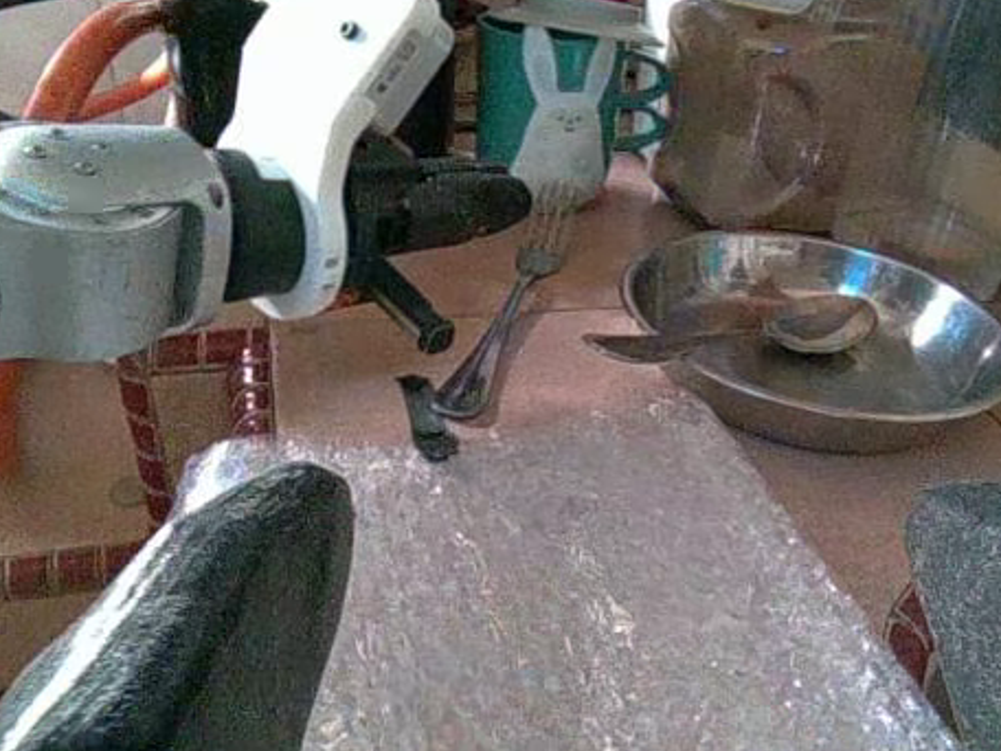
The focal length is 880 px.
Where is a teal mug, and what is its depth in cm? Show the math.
Location: (552, 102)
Edges: (557, 181), (581, 36)
Size in pixels = sqrt((581 - 557)**2 + (181 - 36)**2) = 147 px
Actual size ~ 7.6 cm
Distance = focal length * actual size / size in pixels = 880 * 7.6 / 147 = 45.5 cm
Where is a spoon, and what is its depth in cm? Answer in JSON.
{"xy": [826, 326], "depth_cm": 39.3}
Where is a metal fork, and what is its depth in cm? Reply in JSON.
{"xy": [464, 394], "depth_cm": 34.3}
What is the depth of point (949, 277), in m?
0.437
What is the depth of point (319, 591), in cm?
9.0
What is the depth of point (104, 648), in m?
0.062
